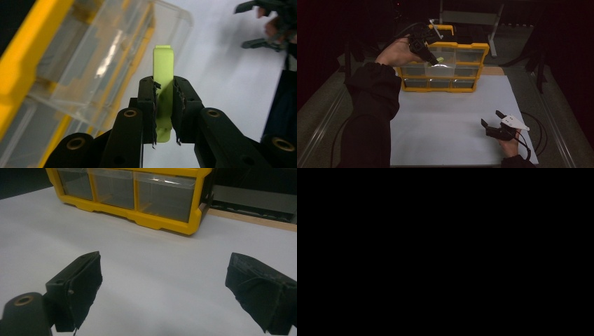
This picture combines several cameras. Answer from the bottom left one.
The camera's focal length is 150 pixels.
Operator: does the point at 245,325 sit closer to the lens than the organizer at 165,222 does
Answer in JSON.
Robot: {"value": true}
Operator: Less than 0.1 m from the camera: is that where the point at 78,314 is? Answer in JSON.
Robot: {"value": true}
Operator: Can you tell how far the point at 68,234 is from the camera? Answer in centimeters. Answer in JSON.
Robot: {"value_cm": 30.6}
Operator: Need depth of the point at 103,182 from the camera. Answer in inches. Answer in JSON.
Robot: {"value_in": 13.2}
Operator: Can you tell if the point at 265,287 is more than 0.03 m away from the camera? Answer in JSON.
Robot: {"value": true}
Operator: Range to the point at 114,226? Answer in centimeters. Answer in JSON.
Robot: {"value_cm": 33.3}
